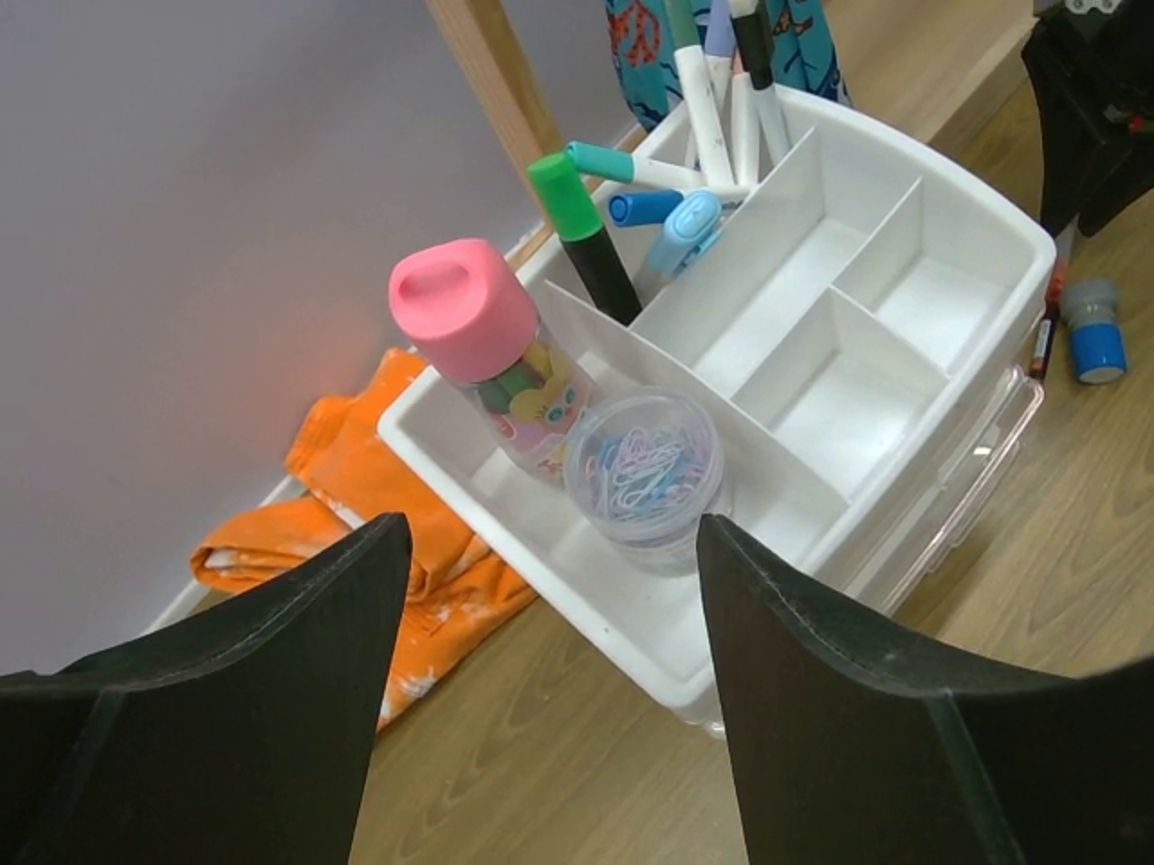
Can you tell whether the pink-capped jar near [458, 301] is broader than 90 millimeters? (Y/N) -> N
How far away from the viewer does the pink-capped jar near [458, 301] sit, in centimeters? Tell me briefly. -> Along the camera's viewing axis, the pink-capped jar near [458, 301] is 22.6 centimeters out.
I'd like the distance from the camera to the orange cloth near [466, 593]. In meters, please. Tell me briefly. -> From the viewpoint of this photo, the orange cloth near [466, 593] is 0.525 meters away.
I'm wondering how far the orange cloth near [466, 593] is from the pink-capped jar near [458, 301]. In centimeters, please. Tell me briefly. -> distance from the pink-capped jar near [458, 301] to the orange cloth near [466, 593] is roughly 34.2 centimeters
